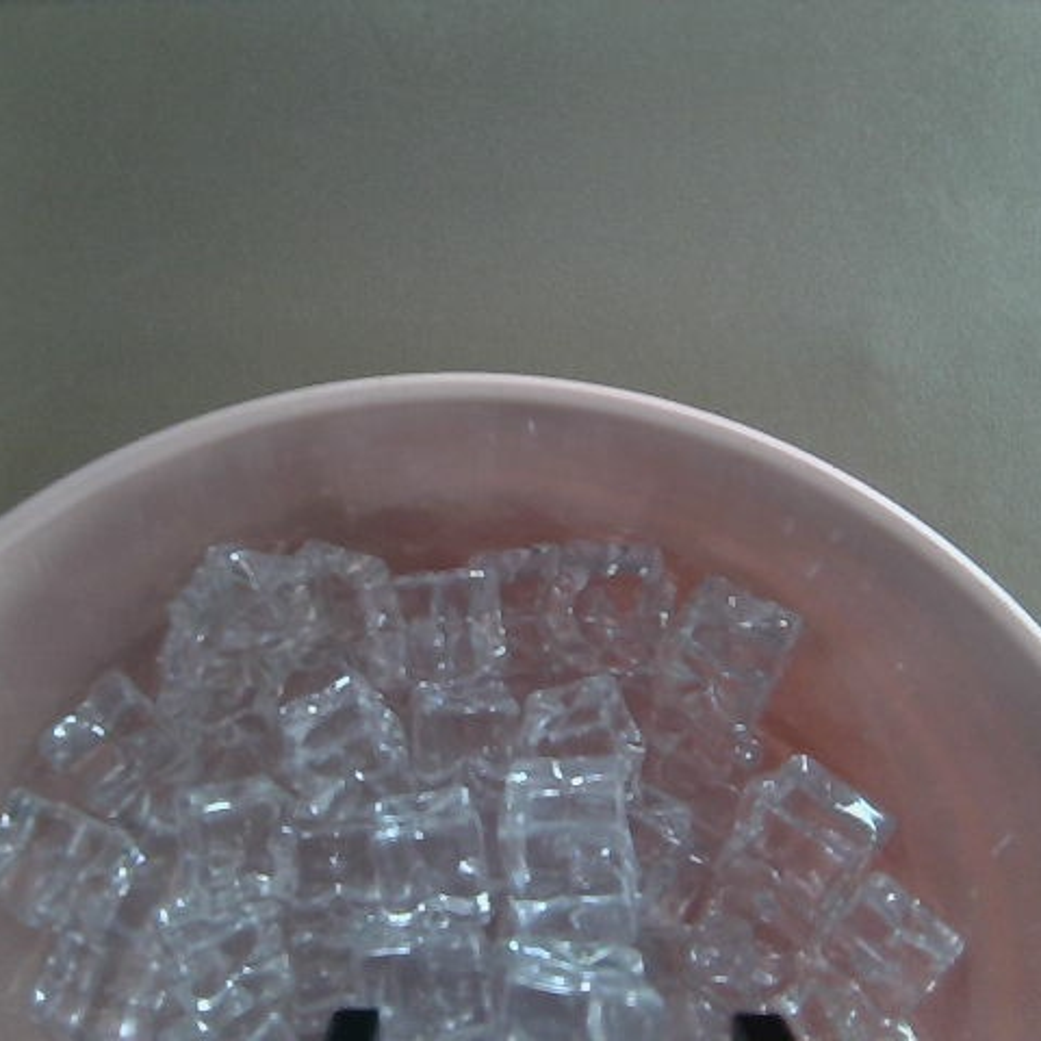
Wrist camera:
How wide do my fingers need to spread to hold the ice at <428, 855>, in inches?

0.8 inches

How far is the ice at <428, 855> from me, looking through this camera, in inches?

7.0 inches

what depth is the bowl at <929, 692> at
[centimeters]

15.4 centimeters

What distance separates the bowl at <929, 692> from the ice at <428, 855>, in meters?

0.088 meters

